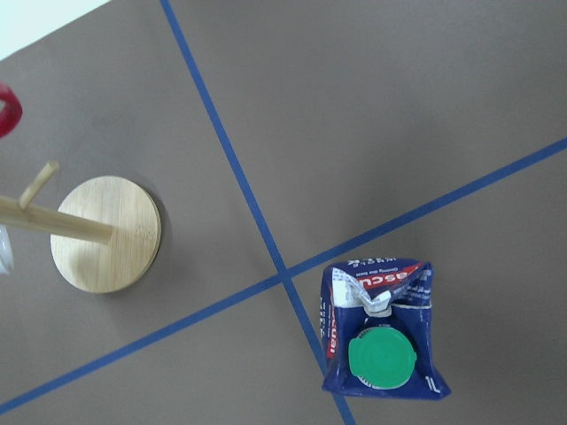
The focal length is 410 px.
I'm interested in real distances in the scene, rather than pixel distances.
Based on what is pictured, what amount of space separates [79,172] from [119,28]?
0.601 feet

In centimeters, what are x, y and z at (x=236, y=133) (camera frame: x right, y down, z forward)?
(-5.2, -9.1, 45.8)

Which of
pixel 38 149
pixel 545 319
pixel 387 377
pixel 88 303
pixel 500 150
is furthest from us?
pixel 38 149

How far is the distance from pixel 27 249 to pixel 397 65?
0.464 m

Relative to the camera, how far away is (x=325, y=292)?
11.37 inches

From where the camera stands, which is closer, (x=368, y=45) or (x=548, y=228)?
(x=548, y=228)

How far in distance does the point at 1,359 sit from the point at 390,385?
1.464 feet

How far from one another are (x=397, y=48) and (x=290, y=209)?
21.1cm

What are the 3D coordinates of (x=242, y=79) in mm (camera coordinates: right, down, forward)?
(-47, -154, 468)

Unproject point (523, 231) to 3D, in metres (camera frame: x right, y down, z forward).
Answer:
(0.232, 0.016, 0.399)

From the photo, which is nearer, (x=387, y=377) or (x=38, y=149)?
(x=387, y=377)

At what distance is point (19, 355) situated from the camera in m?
0.453

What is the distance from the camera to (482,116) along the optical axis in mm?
422

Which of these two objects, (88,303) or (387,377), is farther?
(88,303)

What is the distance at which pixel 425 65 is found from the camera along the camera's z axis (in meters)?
0.439

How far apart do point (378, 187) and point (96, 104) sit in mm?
343

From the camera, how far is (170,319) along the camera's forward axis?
0.435 metres

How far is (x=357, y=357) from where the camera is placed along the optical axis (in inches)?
8.66

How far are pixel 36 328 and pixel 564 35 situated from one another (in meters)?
0.645

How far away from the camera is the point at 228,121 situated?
1.516ft

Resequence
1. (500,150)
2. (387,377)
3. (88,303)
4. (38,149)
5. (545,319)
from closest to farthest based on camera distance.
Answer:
(387,377)
(545,319)
(500,150)
(88,303)
(38,149)

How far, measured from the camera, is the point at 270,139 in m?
0.452

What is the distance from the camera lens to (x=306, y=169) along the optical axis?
1.445 ft
